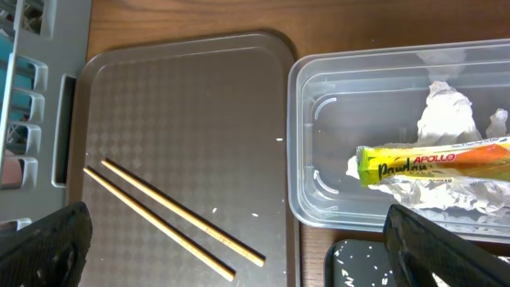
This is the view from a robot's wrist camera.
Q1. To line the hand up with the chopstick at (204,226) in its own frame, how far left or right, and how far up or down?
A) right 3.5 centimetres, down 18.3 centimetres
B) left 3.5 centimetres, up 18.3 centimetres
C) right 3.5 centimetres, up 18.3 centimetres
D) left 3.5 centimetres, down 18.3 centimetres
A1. D)

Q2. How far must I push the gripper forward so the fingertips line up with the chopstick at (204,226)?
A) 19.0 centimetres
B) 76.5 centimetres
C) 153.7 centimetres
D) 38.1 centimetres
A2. A)

